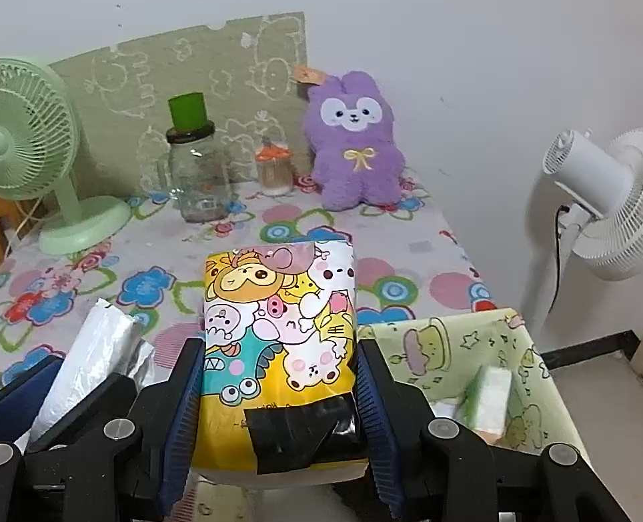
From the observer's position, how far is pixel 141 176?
26.96 inches

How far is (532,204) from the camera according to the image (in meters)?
0.784

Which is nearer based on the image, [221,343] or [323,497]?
[221,343]

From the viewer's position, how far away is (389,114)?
23.26 inches

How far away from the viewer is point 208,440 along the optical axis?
0.314 ft

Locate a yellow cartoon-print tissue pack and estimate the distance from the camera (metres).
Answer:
[281, 344], 0.112 metres

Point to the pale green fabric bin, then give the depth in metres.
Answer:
(524, 364), 0.226 metres

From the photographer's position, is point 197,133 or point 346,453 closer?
point 346,453

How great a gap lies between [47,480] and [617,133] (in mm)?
1005

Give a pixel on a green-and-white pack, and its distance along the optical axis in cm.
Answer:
[487,391], 22.4 cm

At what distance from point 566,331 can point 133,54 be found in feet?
4.169

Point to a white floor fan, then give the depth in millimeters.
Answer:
(617,204), 562 millimeters

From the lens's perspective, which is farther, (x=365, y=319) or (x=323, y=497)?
(x=365, y=319)

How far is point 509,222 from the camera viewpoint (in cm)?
80.5

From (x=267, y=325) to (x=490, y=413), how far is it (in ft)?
0.540

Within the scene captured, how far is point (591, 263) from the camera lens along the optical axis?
60.8cm

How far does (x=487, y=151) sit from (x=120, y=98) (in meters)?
0.670

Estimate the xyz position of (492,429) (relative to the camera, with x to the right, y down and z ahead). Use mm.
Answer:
(97, 94, 202)

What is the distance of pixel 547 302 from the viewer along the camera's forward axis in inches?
29.35

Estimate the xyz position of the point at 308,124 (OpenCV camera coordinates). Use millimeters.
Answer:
(-17, -205, 595)

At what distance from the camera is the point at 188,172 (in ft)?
1.785
